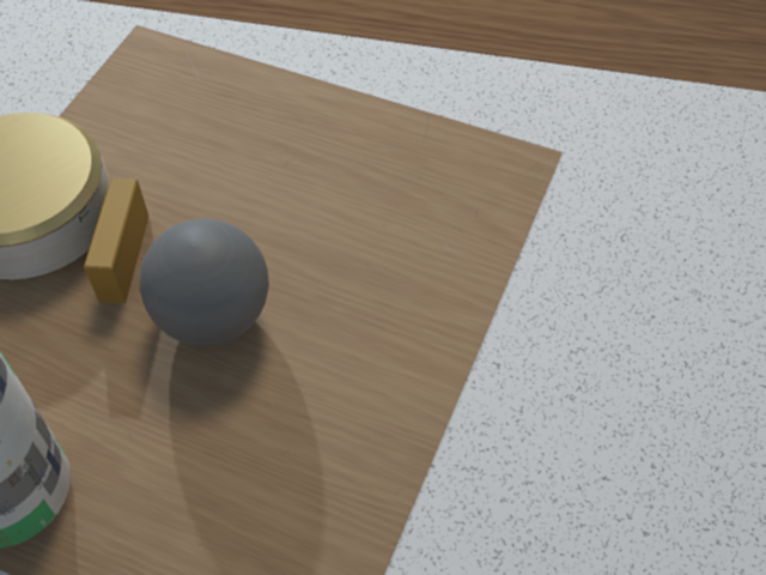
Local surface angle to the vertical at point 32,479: 0 deg
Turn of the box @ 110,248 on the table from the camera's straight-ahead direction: 4 deg
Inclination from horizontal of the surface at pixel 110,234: 0 deg
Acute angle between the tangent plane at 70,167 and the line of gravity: 90 deg
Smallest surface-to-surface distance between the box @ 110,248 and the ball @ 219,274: 1.5 cm
